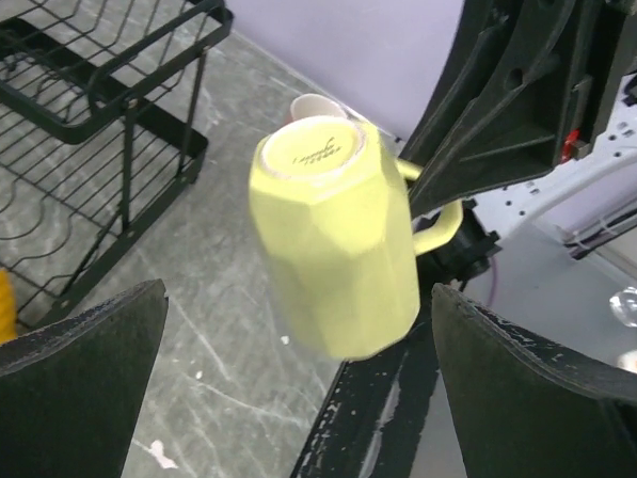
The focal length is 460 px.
Operator: Looking at the image, how far left or right of the fingertips is the pale yellow mug near column 331, row 212?
Robot: 1.2 centimetres to the right
Operator: Does the TCP fall short of the pale yellow mug near column 331, row 212 after 7.4 centimetres along its heading? Write 1 for yes and 0 for no.
Robot: 0
